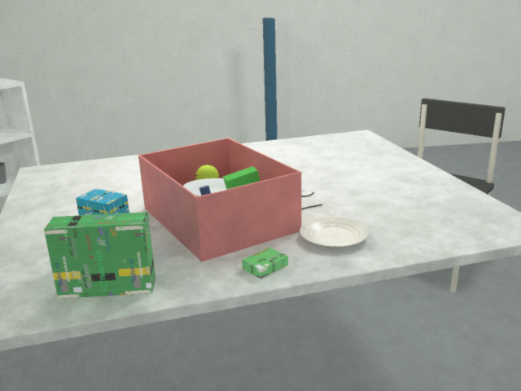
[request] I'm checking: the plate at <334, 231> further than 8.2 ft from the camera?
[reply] no
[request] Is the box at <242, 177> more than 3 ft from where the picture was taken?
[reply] yes
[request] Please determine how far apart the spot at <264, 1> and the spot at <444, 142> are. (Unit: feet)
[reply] 6.8
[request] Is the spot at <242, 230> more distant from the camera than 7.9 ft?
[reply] no
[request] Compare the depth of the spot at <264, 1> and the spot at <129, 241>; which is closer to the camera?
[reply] spot at <129, 241>
